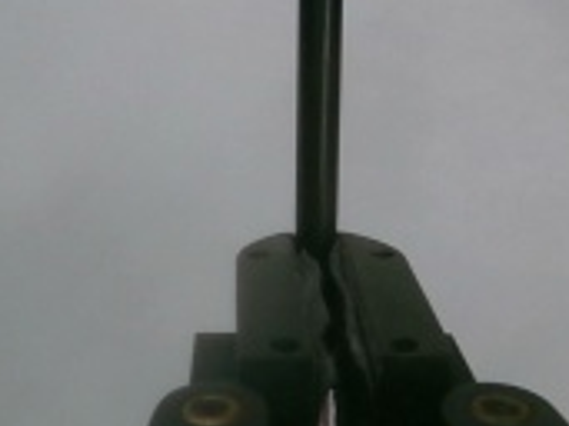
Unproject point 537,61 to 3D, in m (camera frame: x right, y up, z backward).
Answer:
(0.076, 0.046, -0.225)

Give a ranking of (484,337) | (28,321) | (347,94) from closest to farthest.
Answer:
1. (28,321)
2. (484,337)
3. (347,94)

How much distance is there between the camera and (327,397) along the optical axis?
0.275 feet

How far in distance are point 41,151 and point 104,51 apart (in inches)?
1.33

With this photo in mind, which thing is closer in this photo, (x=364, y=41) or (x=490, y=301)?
(x=490, y=301)

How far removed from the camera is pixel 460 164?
20.2 cm

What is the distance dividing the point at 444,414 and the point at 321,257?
41mm

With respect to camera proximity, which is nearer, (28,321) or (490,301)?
(28,321)

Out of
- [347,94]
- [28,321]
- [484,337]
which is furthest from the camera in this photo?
[347,94]

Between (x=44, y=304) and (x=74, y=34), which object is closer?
(x=44, y=304)

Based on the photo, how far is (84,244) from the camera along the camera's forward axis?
6.59 inches

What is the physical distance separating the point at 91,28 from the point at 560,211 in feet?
0.450

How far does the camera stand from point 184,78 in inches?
7.59

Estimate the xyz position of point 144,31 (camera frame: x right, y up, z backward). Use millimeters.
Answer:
(-38, 49, -196)

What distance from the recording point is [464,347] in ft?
0.590

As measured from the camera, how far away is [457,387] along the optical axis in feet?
0.251

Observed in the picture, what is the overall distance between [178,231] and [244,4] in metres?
0.073

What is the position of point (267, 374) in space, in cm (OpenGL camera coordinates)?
(-0.2, -1.7, -7.7)

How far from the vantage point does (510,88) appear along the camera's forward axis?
0.218m

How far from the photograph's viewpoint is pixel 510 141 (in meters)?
0.210

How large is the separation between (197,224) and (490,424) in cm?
11.6

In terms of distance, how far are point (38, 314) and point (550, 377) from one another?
12.6cm

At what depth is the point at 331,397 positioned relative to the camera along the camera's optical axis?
85mm
